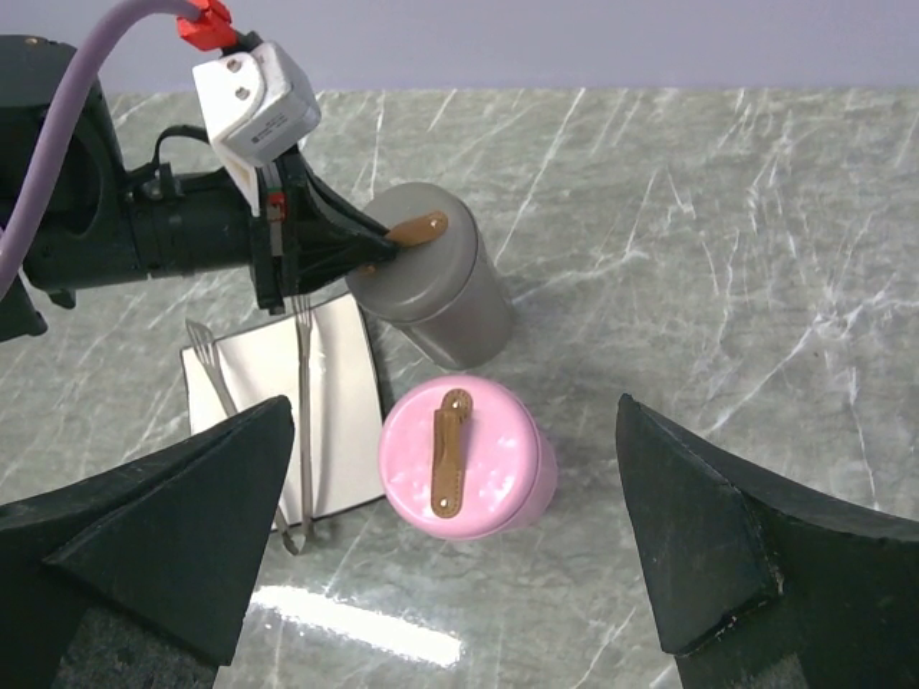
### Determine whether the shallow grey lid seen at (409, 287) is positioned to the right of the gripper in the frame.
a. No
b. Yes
a

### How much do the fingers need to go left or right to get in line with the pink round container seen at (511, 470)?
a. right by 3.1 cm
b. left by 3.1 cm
a

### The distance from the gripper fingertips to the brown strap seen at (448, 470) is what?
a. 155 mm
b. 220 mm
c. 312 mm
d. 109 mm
b

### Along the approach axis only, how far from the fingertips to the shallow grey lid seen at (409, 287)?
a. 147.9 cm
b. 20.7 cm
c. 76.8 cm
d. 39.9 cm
b

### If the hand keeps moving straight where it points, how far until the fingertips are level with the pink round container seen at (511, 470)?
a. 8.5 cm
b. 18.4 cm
a

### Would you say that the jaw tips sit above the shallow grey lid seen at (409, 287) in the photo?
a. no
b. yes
a

